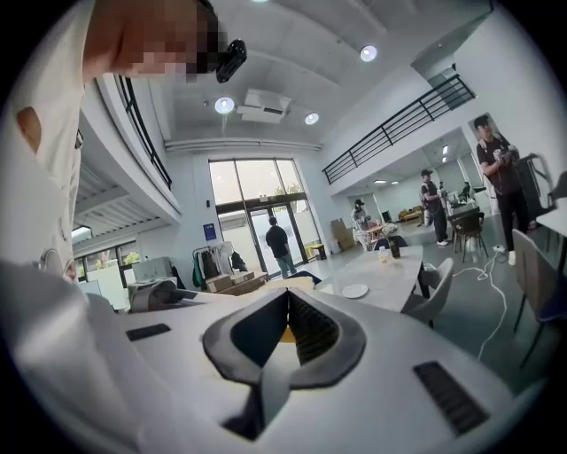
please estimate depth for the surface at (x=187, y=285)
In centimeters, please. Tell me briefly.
Relative to the camera, the surface at (x=187, y=285) sits at a depth of 271.0 cm.
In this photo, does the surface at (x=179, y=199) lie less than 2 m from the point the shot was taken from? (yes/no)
No
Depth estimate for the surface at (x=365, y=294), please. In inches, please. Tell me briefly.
In camera coordinates, the surface at (x=365, y=294) has a depth of 24.5 in.
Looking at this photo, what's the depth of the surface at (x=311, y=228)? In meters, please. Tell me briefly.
The surface at (x=311, y=228) is at a depth of 5.206 m.
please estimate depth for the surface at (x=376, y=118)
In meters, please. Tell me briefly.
The distance between the lens and the surface at (x=376, y=118) is 3.109 m.
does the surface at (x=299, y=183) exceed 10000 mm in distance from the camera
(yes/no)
No
